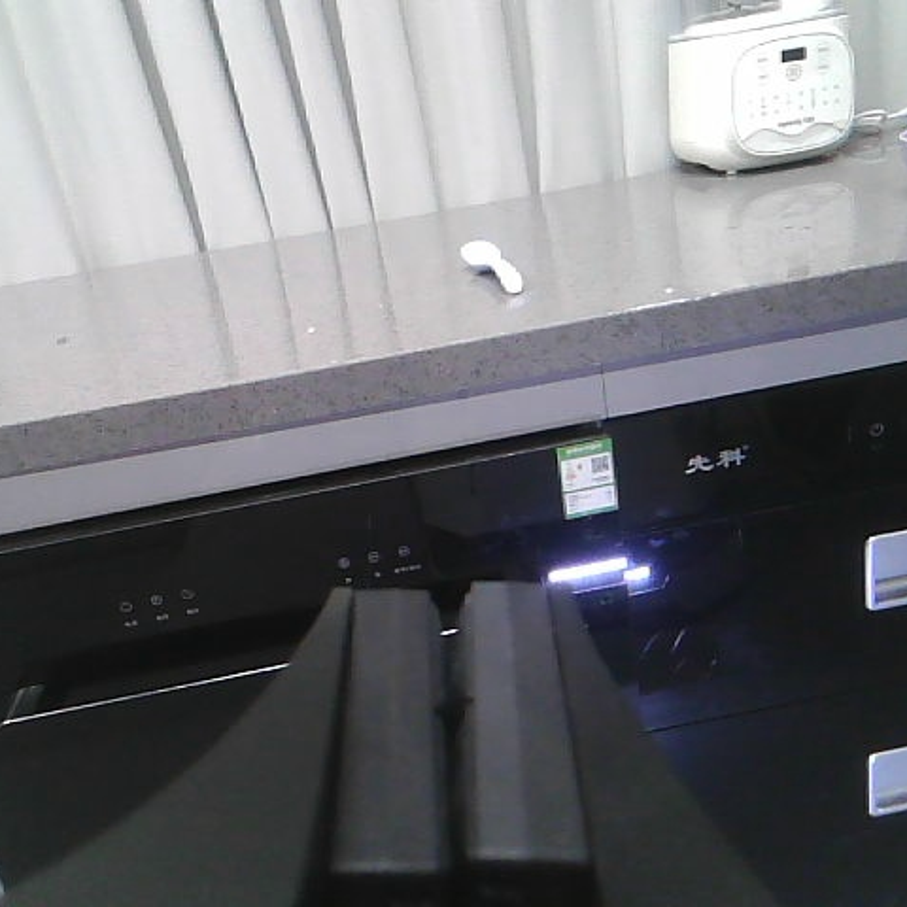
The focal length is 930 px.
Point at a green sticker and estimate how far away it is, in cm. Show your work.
Location: (586, 477)
Opposite edges: (559, 481), (614, 475)
Apparent size = √((614 - 559)² + (481 - 475)²) = 55 px
True size ≈ 4.5 cm
Distance from the camera = focal length · true size / apparent size = 930 · 4.5 / 55 = 76.1 cm
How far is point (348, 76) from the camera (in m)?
1.242
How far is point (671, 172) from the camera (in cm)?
126.2
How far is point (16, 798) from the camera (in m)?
0.798
